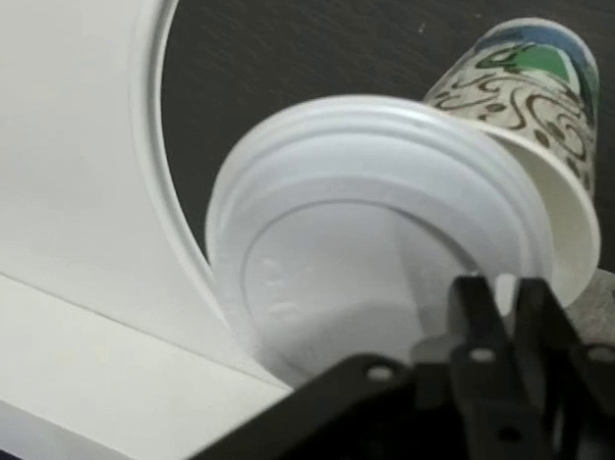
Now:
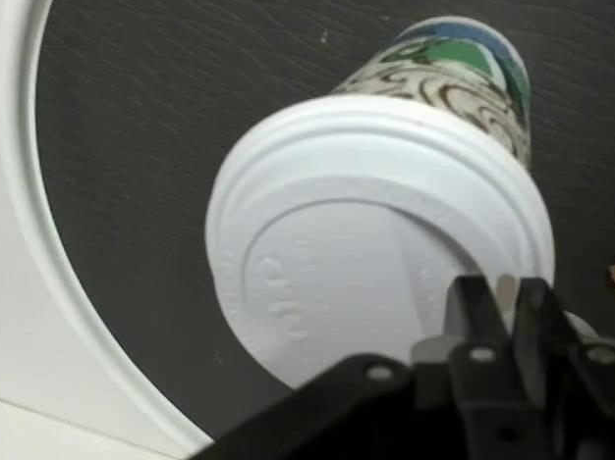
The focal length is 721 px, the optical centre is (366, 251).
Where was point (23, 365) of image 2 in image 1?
[127, 288]
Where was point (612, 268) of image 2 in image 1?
out of view
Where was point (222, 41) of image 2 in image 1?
[331, 25]
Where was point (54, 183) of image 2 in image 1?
[171, 136]
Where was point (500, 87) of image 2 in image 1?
[575, 92]
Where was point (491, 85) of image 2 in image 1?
[568, 92]
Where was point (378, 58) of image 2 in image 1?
[473, 60]
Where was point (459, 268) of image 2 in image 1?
moved
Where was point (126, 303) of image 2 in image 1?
hidden
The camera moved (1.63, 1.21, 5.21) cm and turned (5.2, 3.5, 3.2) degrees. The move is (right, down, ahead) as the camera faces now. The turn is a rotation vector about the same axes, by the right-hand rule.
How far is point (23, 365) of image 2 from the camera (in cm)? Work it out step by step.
Same point in image 1: (127, 288)
Lens distortion: small
Without the rotation = (127, 288) rotated by (-5.2, -3.5, -3.2) degrees = (79, 371)
Shift in x = 79 - 23 = 56 px
Pixels from centre = 79 - 366 = -287 px
Depth = (focal length · move right - pixels from centre · move ahead) / shift = (721 · 1.63 - (-287) · 5.21) / 56 = (1175.23 - (-1495.27)) / 56 = 2670.5 / 56 = 47.7 cm
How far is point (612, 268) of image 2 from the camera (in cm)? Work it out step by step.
Same point in image 1: out of view, so can't triangulate
Depth by eye ≈ 29.5 cm
